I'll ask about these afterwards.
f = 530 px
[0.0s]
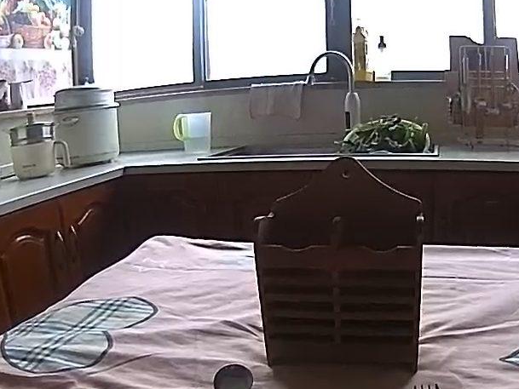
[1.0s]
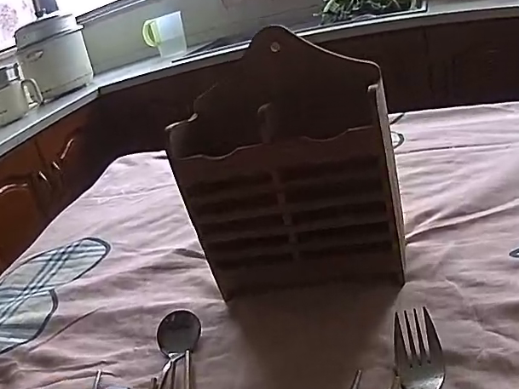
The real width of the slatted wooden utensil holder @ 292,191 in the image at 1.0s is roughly 151 mm.
